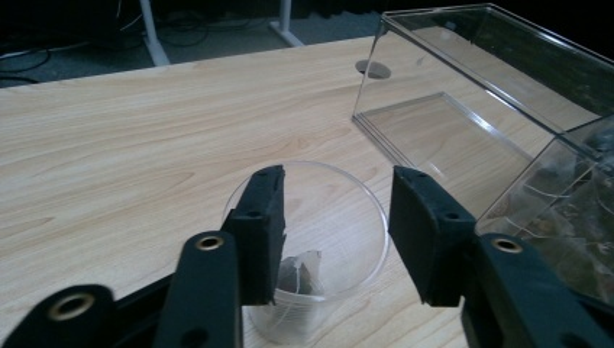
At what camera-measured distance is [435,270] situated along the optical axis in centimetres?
7.6

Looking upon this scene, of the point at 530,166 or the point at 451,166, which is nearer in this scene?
the point at 530,166

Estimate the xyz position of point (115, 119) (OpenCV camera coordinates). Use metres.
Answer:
(-0.176, -0.050, 0.288)

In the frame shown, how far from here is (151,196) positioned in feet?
0.780

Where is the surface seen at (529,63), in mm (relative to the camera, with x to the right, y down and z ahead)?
(222, -110, 308)

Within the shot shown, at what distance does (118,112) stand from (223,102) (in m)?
0.100

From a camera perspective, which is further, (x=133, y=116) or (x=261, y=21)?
(x=261, y=21)

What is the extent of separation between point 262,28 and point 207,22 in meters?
0.309

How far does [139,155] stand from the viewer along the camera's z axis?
26.3cm

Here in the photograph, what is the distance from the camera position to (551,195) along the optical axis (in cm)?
19.2

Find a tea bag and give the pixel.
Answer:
(300,276)

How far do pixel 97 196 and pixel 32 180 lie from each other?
2.00 inches

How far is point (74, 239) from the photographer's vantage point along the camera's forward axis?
0.675 feet

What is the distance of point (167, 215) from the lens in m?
0.229

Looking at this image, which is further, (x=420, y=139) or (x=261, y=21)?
(x=261, y=21)

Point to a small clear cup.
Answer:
(312, 245)

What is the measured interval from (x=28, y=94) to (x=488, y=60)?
0.469 m

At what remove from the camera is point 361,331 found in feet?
0.634

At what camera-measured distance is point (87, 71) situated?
1317 millimetres
